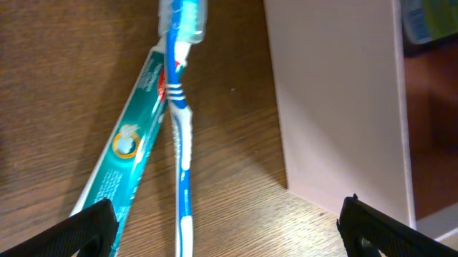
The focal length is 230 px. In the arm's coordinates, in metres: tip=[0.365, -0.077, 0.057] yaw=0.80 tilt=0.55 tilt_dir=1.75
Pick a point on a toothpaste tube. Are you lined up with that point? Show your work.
Toothpaste tube: pixel (129, 157)
Going straight down, the gripper lands at: (193, 175)
Offset right in the image ≈ -0.040 m
Offset up in the image ≈ 0.017 m
Image right, in the arm's axes = (cos(yaw), sin(yaw)) = (cos(0.80), sin(0.80)) = (0.697, 0.717)
Image up, in the arm's axes = (-sin(yaw), cos(yaw)) = (-0.717, 0.697)
Move = offset right * image right + offset up * image up = -0.040 * (0.697, 0.717) + 0.017 * (-0.717, 0.697) = (-0.040, -0.017) m
New position = tip + move = (0.365, -0.077) + (-0.040, -0.017) = (0.325, -0.094) m
Distance to move = sqrt((-0.040)^2 + (-0.017)^2) = 0.043 m
Lined up (within 0.02 m)? 0.043 >= 0.02, so no
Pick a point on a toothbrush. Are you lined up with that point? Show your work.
Toothbrush: pixel (182, 143)
Going straight down, the gripper lands at: (193, 175)
Offset right in the image ≈ -0.012 m
Offset up in the image ≈ 0.025 m
Image right, in the arm's axes = (cos(yaw), sin(yaw)) = (cos(0.80), sin(0.80)) = (0.697, 0.717)
Image up, in the arm's axes = (-sin(yaw), cos(yaw)) = (-0.717, 0.697)
Move = offset right * image right + offset up * image up = -0.012 * (0.697, 0.717) + 0.025 * (-0.717, 0.697) = (-0.026, 0.009) m
New position = tip + move = (0.365, -0.077) + (-0.026, 0.009) = (0.339, -0.068) m
Distance to move = sqrt((-0.026)^2 + 0.009^2) = 0.028 m
Lined up (within 0.02 m)? 0.028 >= 0.02, so no
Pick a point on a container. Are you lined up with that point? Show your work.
Container: pixel (336, 100)
Going straight down, the gripper lands at: (193, 175)
Offset right in the image ≈ 0.066 m
Offset up in the image ≈ 0.049 m
Image right, in the arm's axes = (cos(yaw), sin(yaw)) = (cos(0.80), sin(0.80)) = (0.697, 0.717)
Image up, in the arm's axes = (-sin(yaw), cos(yaw)) = (-0.717, 0.697)
Move = offset right * image right + offset up * image up = 0.066 * (0.697, 0.717) + 0.049 * (-0.717, 0.697) = (0.011, 0.081) m
New position = tip + move = (0.365, -0.077) + (0.011, 0.081) = (0.376, 0.004) m
Distance to move = sqrt(0.011^2 + 0.081^2) = 0.082 m
Lined up (within 0.02 m)? 0.082 >= 0.02, so no
